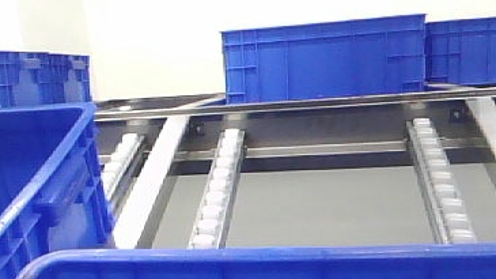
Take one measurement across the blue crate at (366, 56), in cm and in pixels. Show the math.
Physical span ≈ 40.1 cm
Edges: (224, 67), (423, 52)
Span in the image = √((423 - 224)² + (67 - 52)²) = 200 px
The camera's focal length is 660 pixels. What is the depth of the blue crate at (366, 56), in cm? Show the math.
Distance = focal length × physical span / span in the image = 660 × 40.1 / 200 = 132.3 cm
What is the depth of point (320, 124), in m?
1.064
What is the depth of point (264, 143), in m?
1.093
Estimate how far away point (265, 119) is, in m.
1.076
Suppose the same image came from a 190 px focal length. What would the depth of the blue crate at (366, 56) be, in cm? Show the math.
Distance = focal length × physical span / span in the image = 190 × 40.1 / 200 = 38.1 cm
